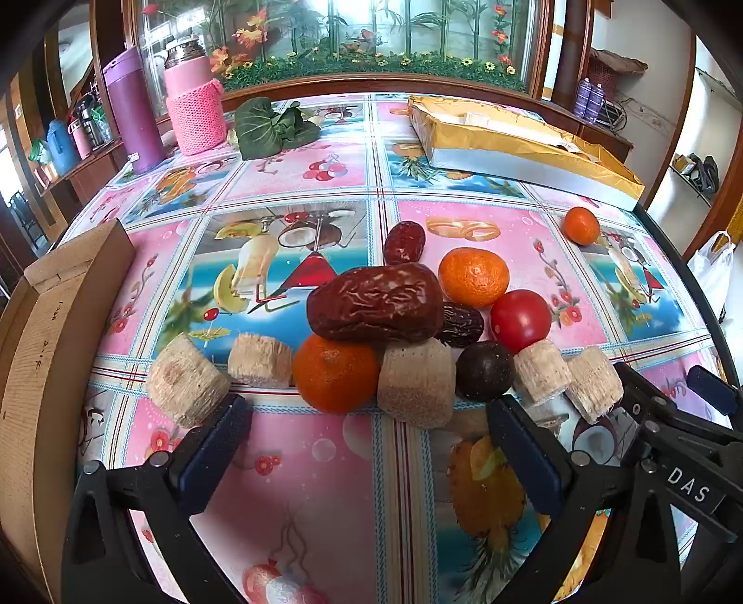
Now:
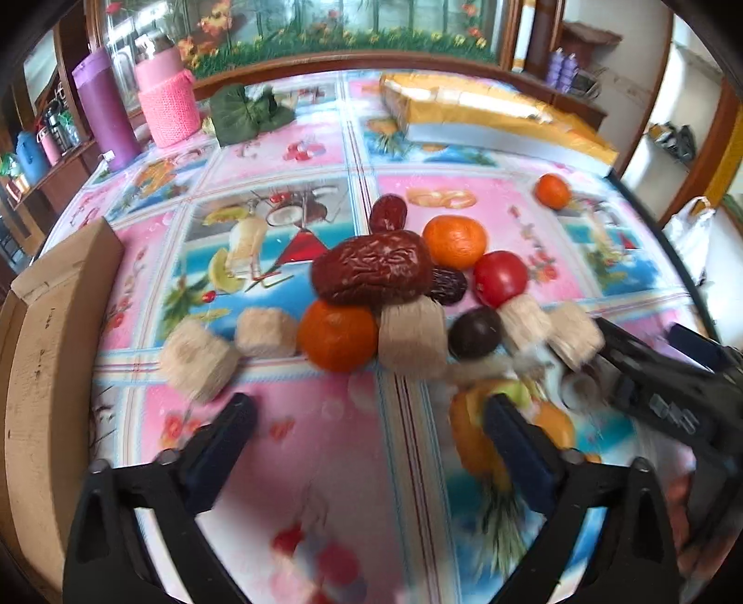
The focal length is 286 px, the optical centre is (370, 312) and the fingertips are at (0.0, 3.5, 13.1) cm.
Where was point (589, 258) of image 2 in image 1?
[614, 299]
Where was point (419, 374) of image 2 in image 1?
[421, 422]
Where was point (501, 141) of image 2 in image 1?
[528, 170]
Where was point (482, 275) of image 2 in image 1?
[500, 316]
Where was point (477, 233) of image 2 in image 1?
[498, 269]
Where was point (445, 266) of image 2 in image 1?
[461, 304]
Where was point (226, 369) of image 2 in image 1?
[215, 395]
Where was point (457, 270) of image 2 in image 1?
[473, 308]
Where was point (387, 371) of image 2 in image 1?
[386, 416]
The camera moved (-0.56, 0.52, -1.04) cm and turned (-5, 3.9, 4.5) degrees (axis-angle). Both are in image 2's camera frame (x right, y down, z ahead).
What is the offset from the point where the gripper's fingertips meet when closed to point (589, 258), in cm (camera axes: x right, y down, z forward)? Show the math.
Match in image 1: (614, 299)
Lens distortion: too large to triangulate
Estimated depth ~ 16.8 cm
Right of the camera ~ 16.8 cm
Down from the camera ~ -4.1 cm
From the fingertips = (right, down, depth) - fingertips = (16.8, -4.1, 16.8) - (0.0, 3.5, 13.1) = (16.8, -7.6, 3.7) cm
Between the fingers? no
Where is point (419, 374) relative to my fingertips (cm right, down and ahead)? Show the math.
Match in image 1: (421, 422)
Lens distortion: too large to triangulate
Estimated depth ~ 11.3 cm
Right of the camera = (x - centre x) * depth / focal length = (419 - 370) * 11.3 / 286 = 1.9 cm
Down from the camera = (y - centre y) * depth / focal length = (374 - 312) * 11.3 / 286 = 2.4 cm
From the fingertips = (right, down, depth) - fingertips = (1.9, 2.4, 11.3) - (0.0, 3.5, 13.1) = (1.9, -1.1, -1.8) cm
Between the fingers? maybe
